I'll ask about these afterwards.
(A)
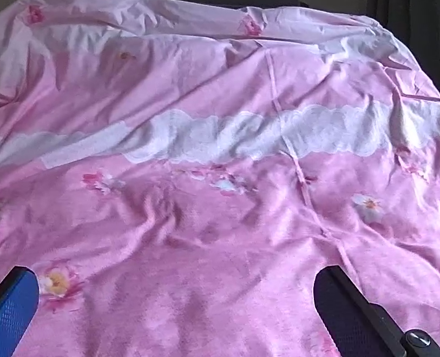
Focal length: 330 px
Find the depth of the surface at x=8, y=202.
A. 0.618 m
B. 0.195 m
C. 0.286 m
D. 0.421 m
D
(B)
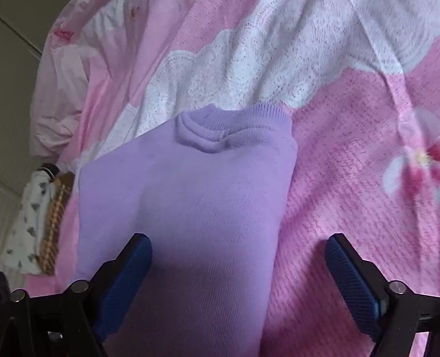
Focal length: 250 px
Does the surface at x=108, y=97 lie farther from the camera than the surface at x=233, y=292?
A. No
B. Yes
B
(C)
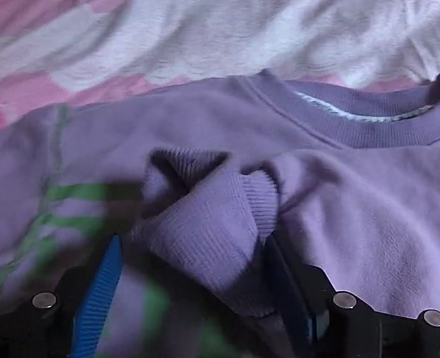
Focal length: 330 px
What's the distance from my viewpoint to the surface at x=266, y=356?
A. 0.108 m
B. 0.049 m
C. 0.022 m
A
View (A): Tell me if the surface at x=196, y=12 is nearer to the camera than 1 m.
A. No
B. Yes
B
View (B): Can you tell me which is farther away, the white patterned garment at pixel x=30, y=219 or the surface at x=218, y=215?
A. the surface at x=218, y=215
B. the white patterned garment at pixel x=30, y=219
B
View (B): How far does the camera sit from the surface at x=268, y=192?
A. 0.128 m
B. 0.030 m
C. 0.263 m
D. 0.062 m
A
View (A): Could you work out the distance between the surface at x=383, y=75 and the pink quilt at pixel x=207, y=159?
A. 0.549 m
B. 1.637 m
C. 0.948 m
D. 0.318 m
A
